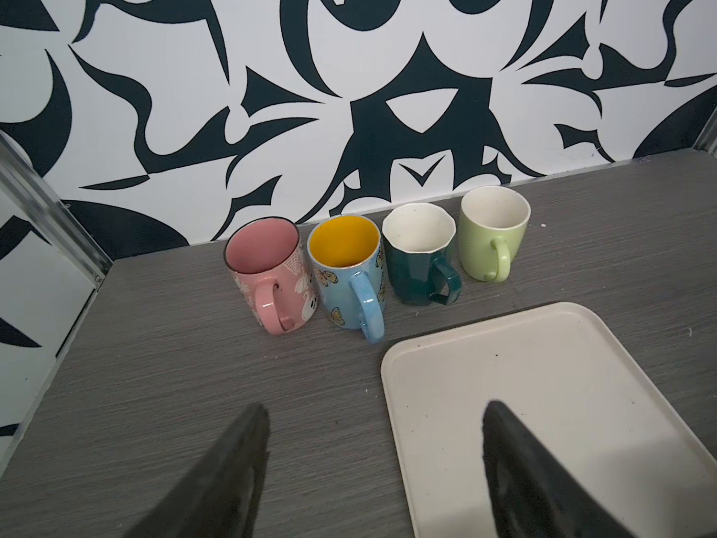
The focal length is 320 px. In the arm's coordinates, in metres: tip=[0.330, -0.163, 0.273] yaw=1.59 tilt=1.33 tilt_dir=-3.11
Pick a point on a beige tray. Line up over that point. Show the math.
Beige tray: pixel (546, 360)
Spot straight below the gripper: below the image
Offset right in the image: about 0.185 m
Offset up in the image: about 0.154 m
Image right, in the arm's axes = (cos(yaw), sin(yaw)) = (cos(1.59), sin(1.59)) = (-0.019, 1.000)
Image up, in the arm's axes = (-sin(yaw), cos(yaw)) = (-1.000, -0.019)
Move = offset right * image right + offset up * image up = 0.185 * (-0.019, 1.000) + 0.154 * (-1.000, -0.019) = (-0.158, 0.182) m
Goal = tip + move = (0.330, -0.163) + (-0.158, 0.182) = (0.172, 0.019) m
Length of the move = sqrt((-0.158)^2 + 0.182^2) = 0.241 m
Lined up to begin with (within 0.02 m)? 0.241 >= 0.02, so no
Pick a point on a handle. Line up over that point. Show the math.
Handle: pixel (371, 314)
Spot straight below the gripper: below the image
Offset right in the image: about -0.009 m
Offset up in the image: about 0.164 m
Image right, in the arm's axes = (cos(yaw), sin(yaw)) = (cos(1.59), sin(1.59)) = (-0.019, 1.000)
Image up, in the arm's axes = (-sin(yaw), cos(yaw)) = (-1.000, -0.019)
Move = offset right * image right + offset up * image up = -0.009 * (-0.019, 1.000) + 0.164 * (-1.000, -0.019) = (-0.164, -0.012) m
Goal = tip + move = (0.330, -0.163) + (-0.164, -0.012) = (0.166, -0.175) m
Length of the move = sqrt((-0.164)^2 + (-0.012)^2) = 0.164 m
Lined up to begin with (within 0.02 m)? 0.164 >= 0.02, so no
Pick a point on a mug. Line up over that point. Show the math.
Mug: pixel (262, 252)
Spot straight below the gripper: below the image
Offset right in the image: about -0.145 m
Offset up in the image: about 0.262 m
Image right, in the arm's axes = (cos(yaw), sin(yaw)) = (cos(1.59), sin(1.59)) = (-0.019, 1.000)
Image up, in the arm's axes = (-sin(yaw), cos(yaw)) = (-1.000, -0.019)
Move = offset right * image right + offset up * image up = -0.145 * (-0.019, 1.000) + 0.262 * (-1.000, -0.019) = (-0.259, -0.150) m
Goal = tip + move = (0.330, -0.163) + (-0.259, -0.150) = (0.071, -0.313) m
Length of the move = sqrt((-0.259)^2 + (-0.150)^2) = 0.299 m
Lined up to begin with (within 0.02 m)? 0.299 >= 0.02, so no
